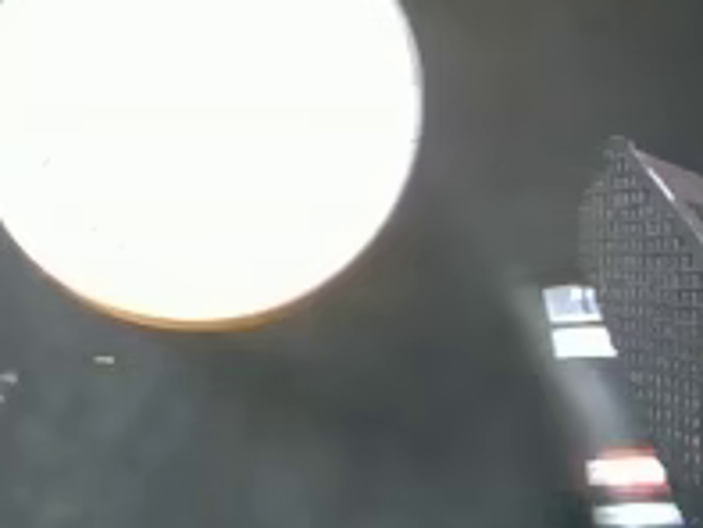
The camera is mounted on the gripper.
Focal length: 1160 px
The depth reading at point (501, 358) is 10.2 in.
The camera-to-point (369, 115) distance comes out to 6.4 in.
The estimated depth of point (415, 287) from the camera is 10.1 in.
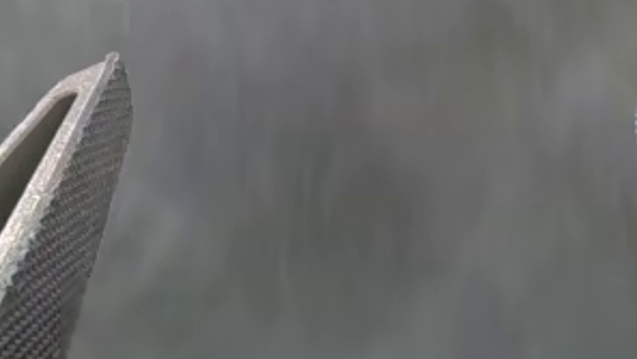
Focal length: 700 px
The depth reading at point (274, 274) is 10.3 in.
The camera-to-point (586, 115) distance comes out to 9.5 in.
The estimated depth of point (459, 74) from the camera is 10.0 in.
